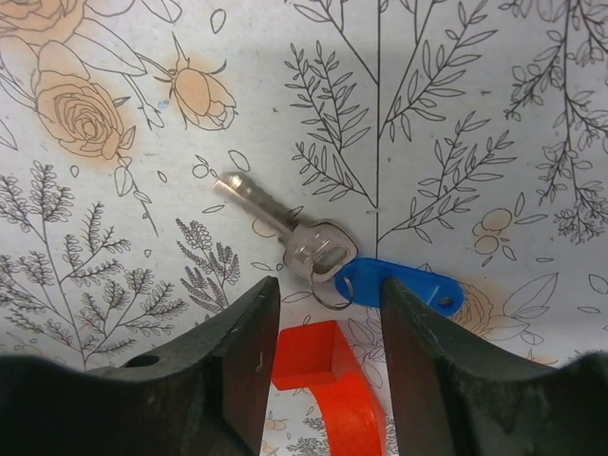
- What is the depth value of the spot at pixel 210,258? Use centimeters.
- 15.6 centimetres
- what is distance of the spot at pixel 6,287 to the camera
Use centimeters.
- 18.1 centimetres
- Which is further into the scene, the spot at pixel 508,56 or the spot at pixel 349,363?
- the spot at pixel 349,363
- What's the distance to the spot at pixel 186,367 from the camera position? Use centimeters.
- 6.8 centimetres
